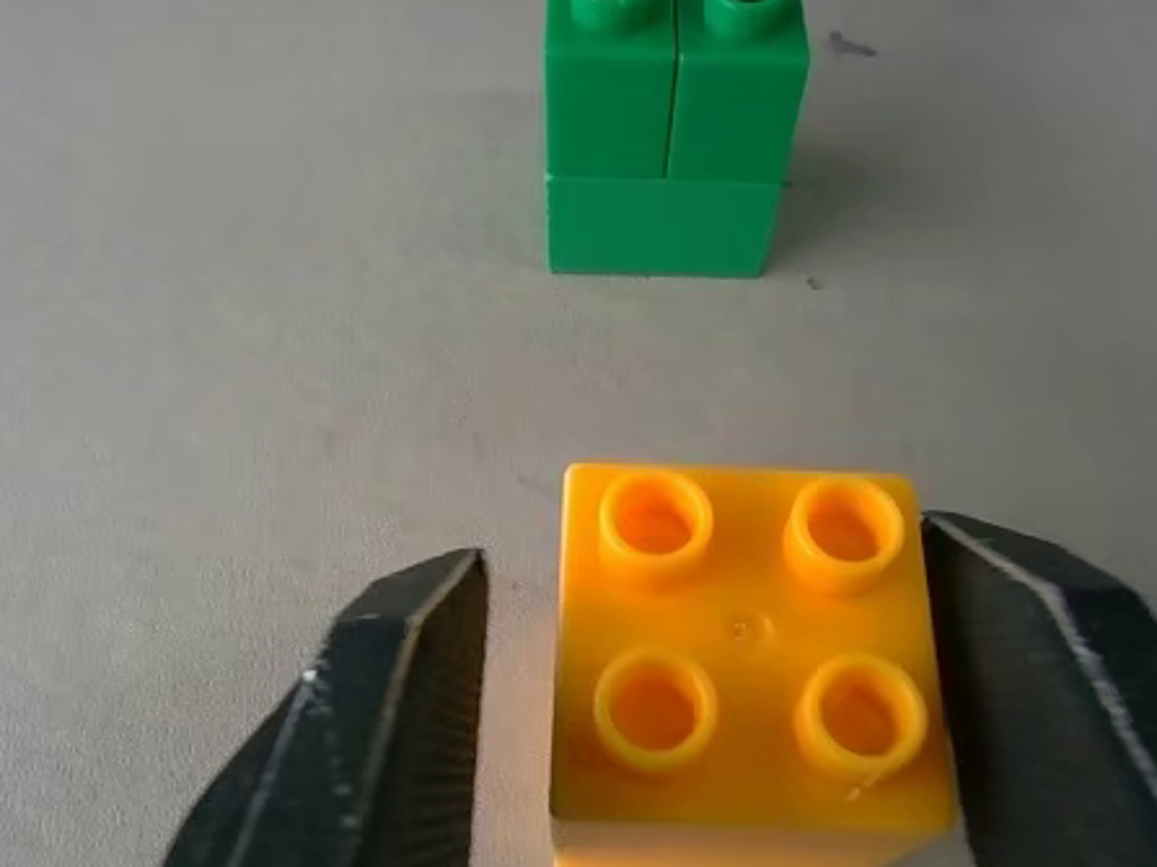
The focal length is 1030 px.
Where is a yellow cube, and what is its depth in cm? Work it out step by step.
Location: (749, 674)
Edge pixels: (555, 674), (938, 683)
Size in the image = √((938 - 555)² + (683 - 674)²) = 383 px
True size ≈ 3.2 cm
Distance from the camera = focal length · true size / size in the image = 1030 · 3.2 / 383 = 8.6 cm
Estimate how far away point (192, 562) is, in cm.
12.2
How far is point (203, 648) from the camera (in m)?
0.117
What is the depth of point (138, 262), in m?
0.143
